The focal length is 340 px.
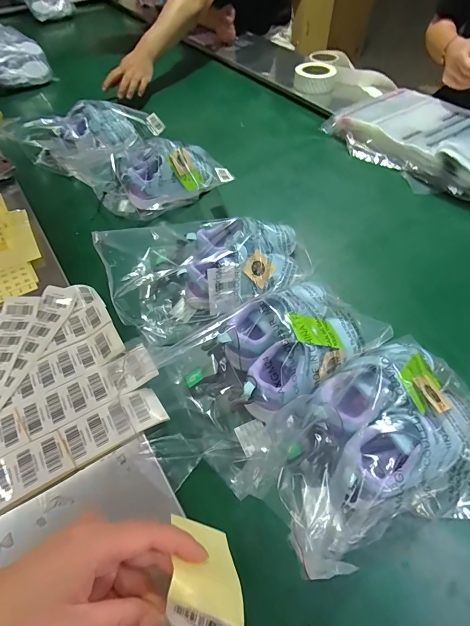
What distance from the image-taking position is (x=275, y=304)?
0.46 m

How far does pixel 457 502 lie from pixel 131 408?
0.37 m

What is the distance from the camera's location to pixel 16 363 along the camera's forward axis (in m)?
0.44

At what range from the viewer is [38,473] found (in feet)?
1.17

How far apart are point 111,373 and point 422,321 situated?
457 millimetres

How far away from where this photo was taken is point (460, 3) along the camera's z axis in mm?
834

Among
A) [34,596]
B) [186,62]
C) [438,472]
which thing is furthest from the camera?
[186,62]

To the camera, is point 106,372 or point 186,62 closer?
point 106,372

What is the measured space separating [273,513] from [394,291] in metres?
0.38

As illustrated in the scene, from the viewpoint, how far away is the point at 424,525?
353 millimetres

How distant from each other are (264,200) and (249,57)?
3.157 feet

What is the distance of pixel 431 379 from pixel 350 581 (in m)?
0.23

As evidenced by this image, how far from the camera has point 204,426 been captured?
0.40 meters

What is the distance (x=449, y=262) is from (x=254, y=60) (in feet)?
3.88

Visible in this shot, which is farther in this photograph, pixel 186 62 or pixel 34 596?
pixel 186 62

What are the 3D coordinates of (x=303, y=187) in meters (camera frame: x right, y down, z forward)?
(0.151, -0.278, 0.748)

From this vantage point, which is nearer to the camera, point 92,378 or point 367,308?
point 92,378

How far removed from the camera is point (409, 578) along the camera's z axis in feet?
1.08

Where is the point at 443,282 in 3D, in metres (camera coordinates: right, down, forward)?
(0.336, -0.050, 0.547)

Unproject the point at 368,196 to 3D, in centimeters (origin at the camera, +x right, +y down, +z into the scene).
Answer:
(28.0, -24.4, 71.0)

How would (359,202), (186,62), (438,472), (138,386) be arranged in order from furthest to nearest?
(186,62)
(359,202)
(138,386)
(438,472)

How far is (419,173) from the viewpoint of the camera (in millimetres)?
724

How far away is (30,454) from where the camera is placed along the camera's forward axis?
0.37 meters
